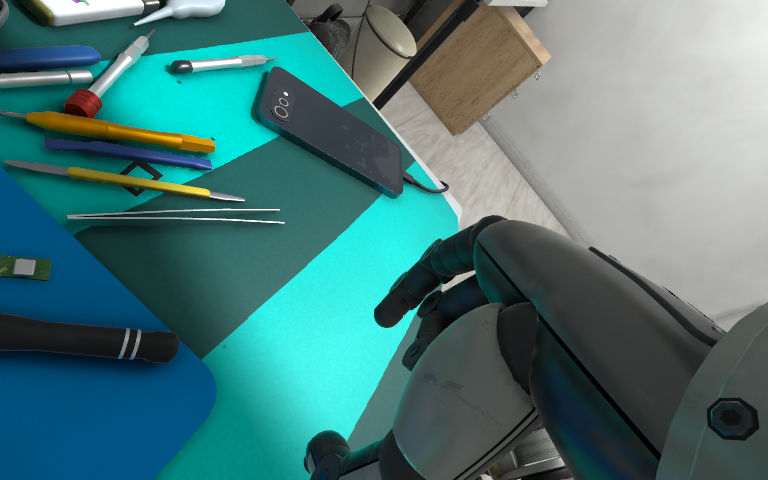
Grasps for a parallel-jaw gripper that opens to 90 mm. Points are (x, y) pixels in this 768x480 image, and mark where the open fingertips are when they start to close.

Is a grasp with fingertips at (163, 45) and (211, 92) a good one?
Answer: Yes

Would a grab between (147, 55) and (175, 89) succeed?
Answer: No

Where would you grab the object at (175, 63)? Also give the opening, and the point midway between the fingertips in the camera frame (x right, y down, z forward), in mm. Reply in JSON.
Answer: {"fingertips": [[215, 52], [238, 80]], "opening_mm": 29, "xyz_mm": [-127, -141, 319]}

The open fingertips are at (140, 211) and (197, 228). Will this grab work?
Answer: No

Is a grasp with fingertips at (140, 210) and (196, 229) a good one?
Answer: No

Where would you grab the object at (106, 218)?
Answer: [[181, 197], [196, 242]]

